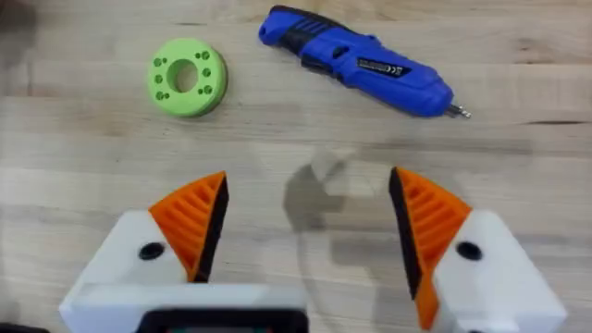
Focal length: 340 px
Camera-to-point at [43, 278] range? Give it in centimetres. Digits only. 42.2
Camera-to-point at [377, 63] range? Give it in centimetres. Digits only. 31.9
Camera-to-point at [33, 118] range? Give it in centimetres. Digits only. 42.7
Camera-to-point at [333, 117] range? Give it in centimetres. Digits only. 36.8
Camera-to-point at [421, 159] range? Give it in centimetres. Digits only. 35.3
